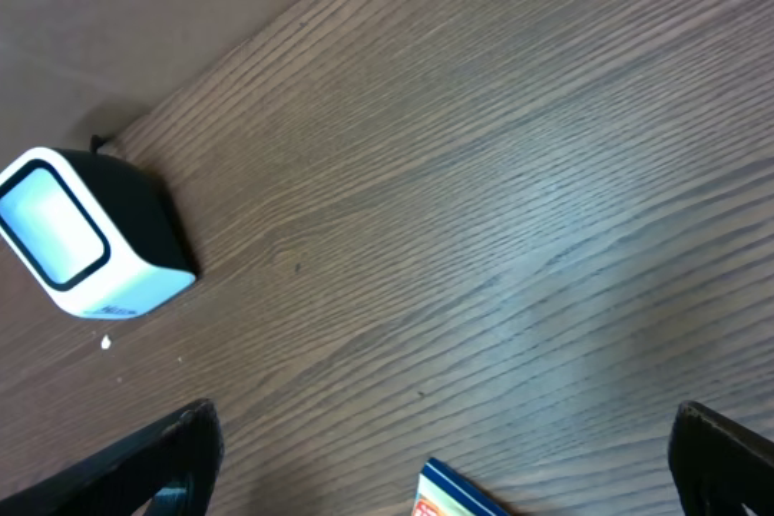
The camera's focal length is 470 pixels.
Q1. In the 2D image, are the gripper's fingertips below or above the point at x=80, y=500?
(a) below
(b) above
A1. b

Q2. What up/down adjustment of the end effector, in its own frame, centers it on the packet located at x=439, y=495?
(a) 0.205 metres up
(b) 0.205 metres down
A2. b

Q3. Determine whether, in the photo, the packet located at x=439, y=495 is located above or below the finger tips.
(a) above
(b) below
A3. b

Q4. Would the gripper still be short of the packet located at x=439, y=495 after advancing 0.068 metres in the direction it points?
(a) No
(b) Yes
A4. b

